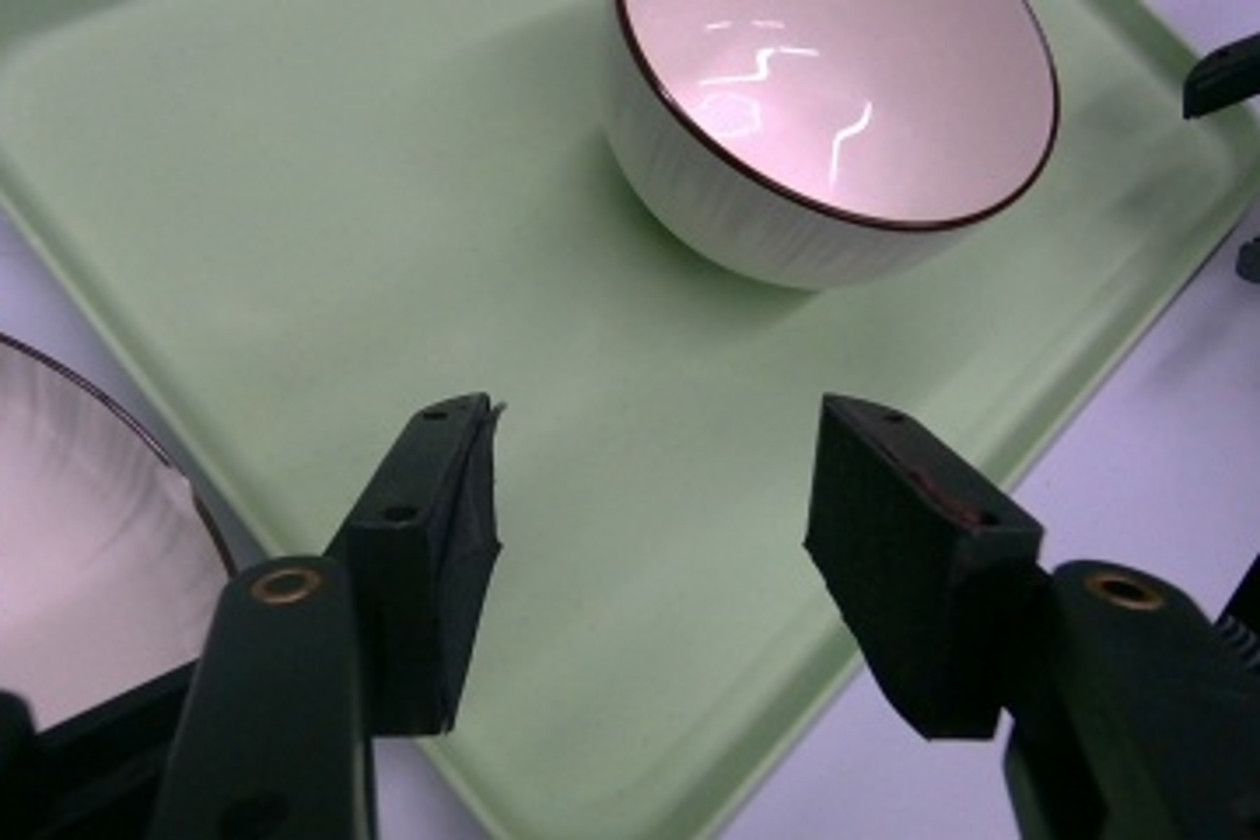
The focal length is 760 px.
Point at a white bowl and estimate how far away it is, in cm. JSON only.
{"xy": [831, 127], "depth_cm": 23.1}
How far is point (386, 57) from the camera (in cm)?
22.2
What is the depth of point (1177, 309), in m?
0.27
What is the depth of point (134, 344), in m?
0.18
